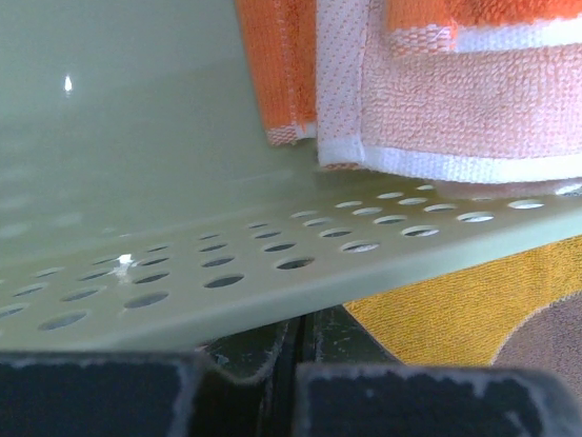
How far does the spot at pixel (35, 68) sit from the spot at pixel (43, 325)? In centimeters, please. 9
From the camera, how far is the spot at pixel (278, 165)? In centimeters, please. 16
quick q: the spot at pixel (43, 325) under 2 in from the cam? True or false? false
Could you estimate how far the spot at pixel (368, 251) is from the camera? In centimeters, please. 9
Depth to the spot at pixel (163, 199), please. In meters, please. 0.15
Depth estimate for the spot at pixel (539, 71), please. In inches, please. 4
